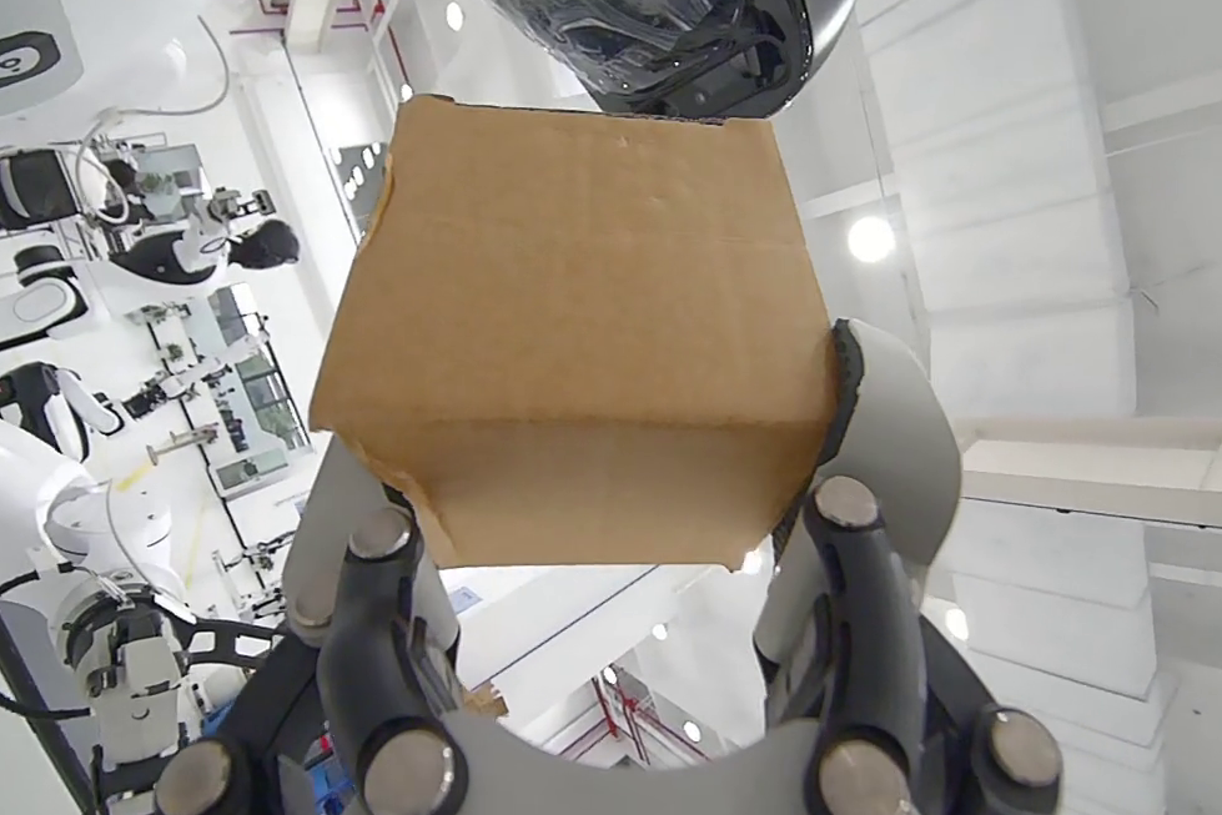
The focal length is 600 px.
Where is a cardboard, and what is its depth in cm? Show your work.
Location: (582, 356)
Edges: (335, 323), (832, 361)
Apparent size = √((832 − 335)² + (361 − 323)²) = 498 px
Physical size ≈ 7.8 cm
Depth = focal length × physical size / apparent size = 600 × 7.8 / 498 = 9.4 cm
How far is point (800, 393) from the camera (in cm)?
9.4
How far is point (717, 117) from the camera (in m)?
0.314
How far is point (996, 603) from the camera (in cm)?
357.8
